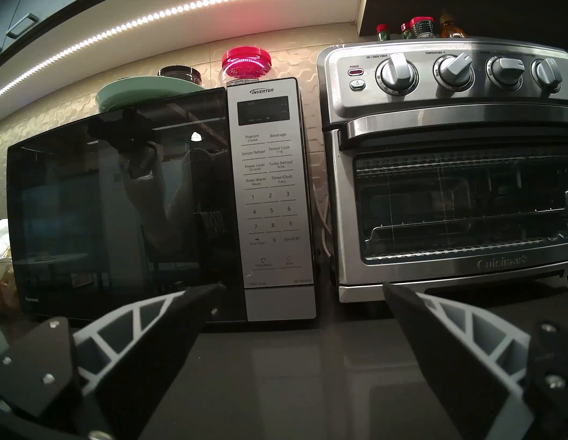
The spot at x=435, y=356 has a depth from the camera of 7.2 centimeters.
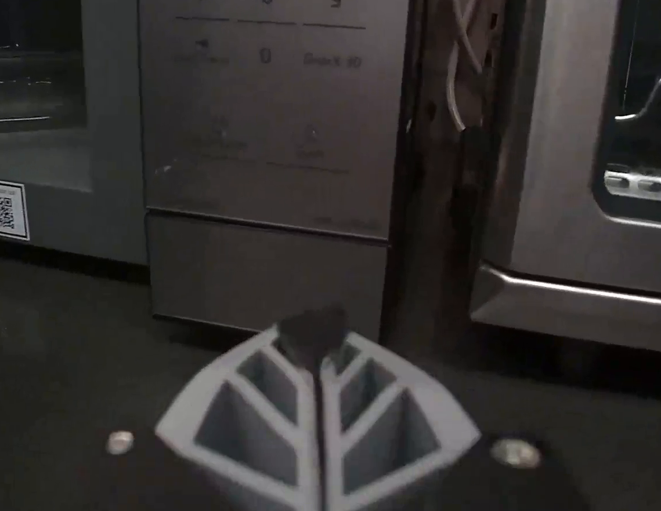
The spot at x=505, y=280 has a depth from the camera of 18.0 centimeters.
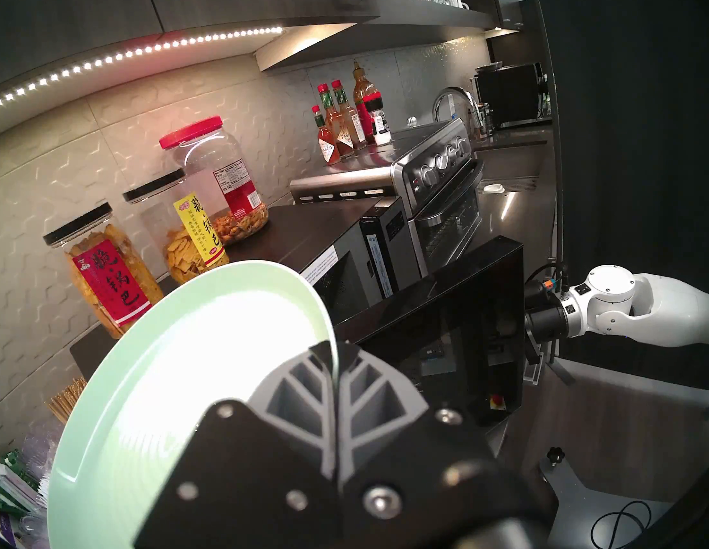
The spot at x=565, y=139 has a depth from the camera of 85.2 centimeters.
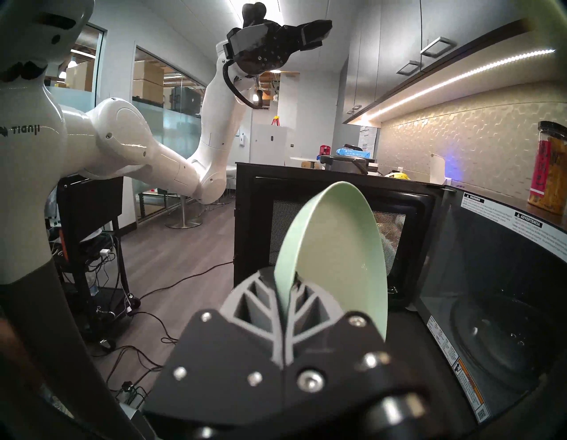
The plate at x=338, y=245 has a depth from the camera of 20.2 centimeters.
